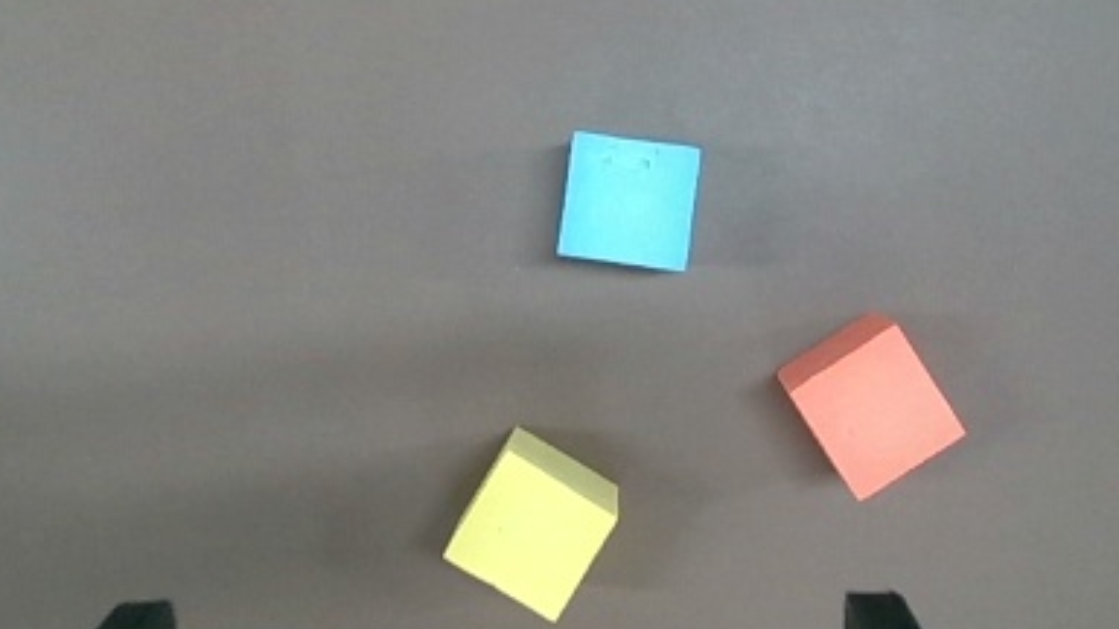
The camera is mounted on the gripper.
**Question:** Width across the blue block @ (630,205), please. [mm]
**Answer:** 63 mm

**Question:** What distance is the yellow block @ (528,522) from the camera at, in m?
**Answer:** 0.531 m

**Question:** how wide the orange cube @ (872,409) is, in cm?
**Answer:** 6.2 cm

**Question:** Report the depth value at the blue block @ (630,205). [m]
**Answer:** 0.532 m

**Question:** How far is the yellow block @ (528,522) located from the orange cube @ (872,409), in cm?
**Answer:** 17.2 cm

